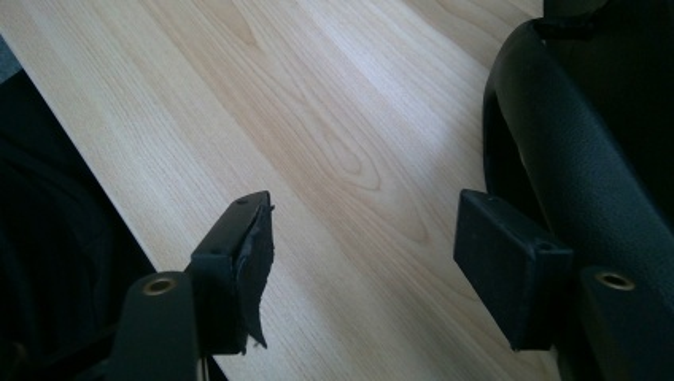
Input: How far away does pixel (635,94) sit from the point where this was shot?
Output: 135 mm
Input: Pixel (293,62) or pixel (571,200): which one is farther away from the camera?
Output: pixel (293,62)
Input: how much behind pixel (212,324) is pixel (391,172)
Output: 118 mm
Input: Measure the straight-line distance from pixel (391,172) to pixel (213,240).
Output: 129 mm
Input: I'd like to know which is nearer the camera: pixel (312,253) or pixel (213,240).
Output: pixel (213,240)
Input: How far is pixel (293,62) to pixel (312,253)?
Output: 115 mm
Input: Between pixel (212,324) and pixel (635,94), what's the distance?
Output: 170 mm
